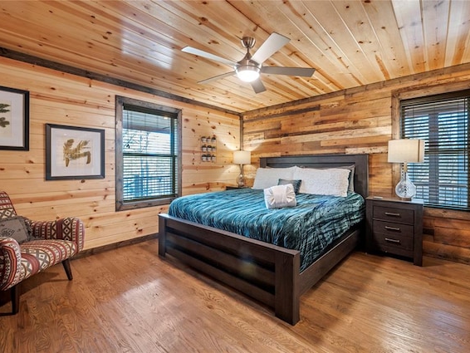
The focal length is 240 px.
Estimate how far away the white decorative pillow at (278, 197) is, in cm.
258.8
